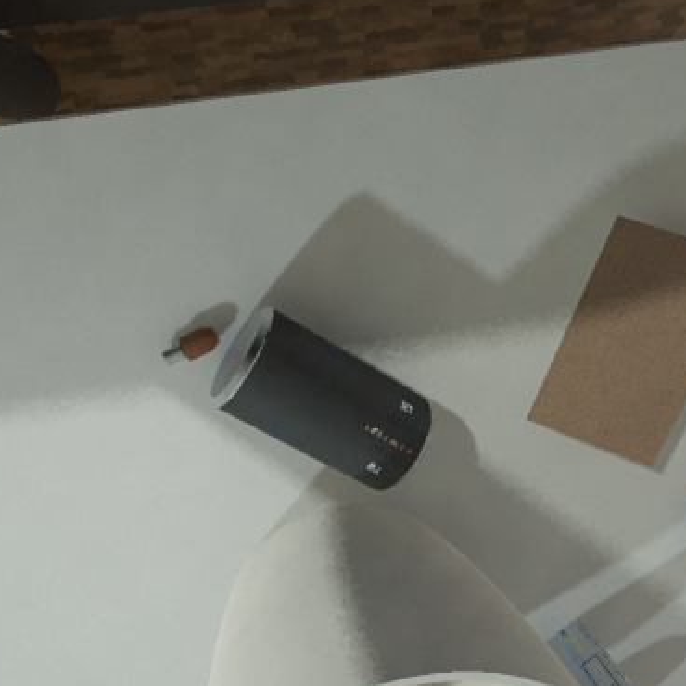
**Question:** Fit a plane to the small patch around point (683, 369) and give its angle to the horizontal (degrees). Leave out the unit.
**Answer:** 24

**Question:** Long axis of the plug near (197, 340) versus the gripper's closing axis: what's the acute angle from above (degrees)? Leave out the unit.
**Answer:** 22

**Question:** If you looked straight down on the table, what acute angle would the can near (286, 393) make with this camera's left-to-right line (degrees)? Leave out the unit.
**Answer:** 34

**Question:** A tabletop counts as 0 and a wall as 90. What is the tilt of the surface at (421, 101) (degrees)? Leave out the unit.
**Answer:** 0

